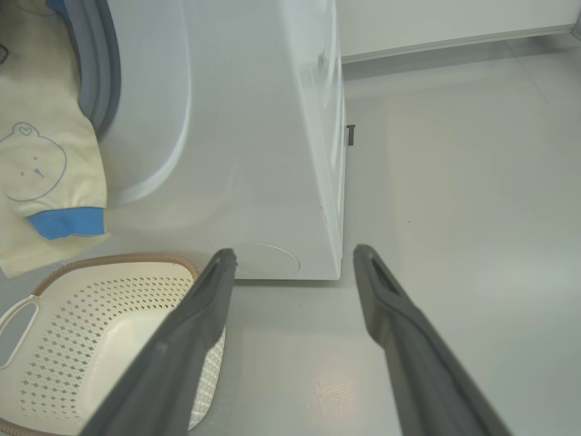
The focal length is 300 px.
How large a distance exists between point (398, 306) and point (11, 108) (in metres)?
0.364

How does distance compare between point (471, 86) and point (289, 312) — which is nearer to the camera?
point (289, 312)

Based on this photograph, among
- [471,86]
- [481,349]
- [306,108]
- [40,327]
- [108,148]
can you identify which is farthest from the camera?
[471,86]

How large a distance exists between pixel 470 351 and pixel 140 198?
1.504 feet

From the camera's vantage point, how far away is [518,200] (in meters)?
0.505

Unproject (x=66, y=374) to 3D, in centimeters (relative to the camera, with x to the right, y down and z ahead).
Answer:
(-35.3, 24.7, 46.3)

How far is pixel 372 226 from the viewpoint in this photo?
541mm

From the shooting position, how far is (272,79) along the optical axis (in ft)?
0.710

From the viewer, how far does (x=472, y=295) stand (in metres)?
0.425

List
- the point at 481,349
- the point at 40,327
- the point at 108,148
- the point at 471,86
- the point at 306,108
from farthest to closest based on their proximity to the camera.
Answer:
the point at 471,86, the point at 40,327, the point at 481,349, the point at 108,148, the point at 306,108

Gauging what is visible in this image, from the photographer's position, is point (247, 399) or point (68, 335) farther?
point (68, 335)

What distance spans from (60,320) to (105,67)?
16.55 inches

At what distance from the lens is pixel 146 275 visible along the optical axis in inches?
17.96

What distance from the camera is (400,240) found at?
50.9cm

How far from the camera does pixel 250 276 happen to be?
0.479 meters

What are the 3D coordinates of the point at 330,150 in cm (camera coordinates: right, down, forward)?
(4.9, -8.5, 37.0)

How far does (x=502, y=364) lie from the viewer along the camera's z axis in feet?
1.197

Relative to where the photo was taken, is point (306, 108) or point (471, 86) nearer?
point (306, 108)

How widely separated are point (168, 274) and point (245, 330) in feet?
0.479

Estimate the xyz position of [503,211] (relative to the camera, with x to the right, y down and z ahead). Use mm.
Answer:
(366, -12, 499)

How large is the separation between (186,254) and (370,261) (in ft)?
1.318

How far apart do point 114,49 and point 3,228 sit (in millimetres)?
212

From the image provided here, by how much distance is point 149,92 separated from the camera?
0.262 meters
